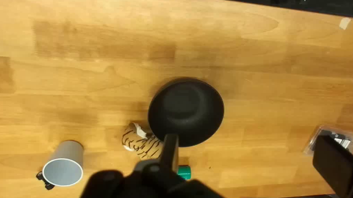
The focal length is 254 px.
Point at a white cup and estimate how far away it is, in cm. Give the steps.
Location: (65, 166)
Edges: (61, 186), (62, 141)
Apparent size = √((62 - 61)² + (186 - 141)²) = 45 px
Actual size ≈ 10.1 cm
Depth = focal length · actual size / apparent size = 254 · 10.1 / 45 = 57.0 cm
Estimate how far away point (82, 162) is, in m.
0.578
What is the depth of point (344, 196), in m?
0.128
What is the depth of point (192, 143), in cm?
61.3
